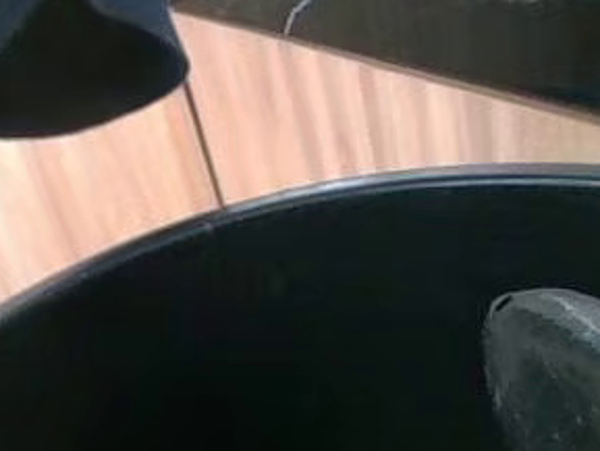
Comparing the point at [200, 183] with the point at [335, 246], the nearer to the camera is the point at [335, 246].
The distance from the point at [142, 331] to the point at [335, 246] is 7.0cm.
The estimated depth of the point at [337, 221] from the camera is 27.2cm.
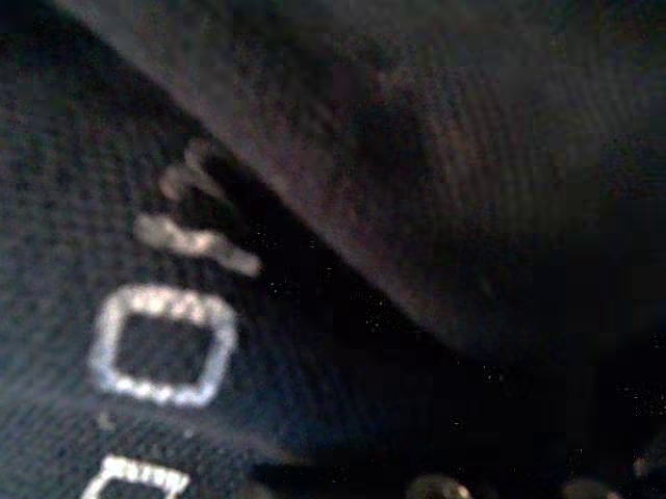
The distance from the point at [591, 265] to the point at [57, 252] is 9.2cm.
The estimated depth of the point at [21, 267] from the camera is 6.3cm.
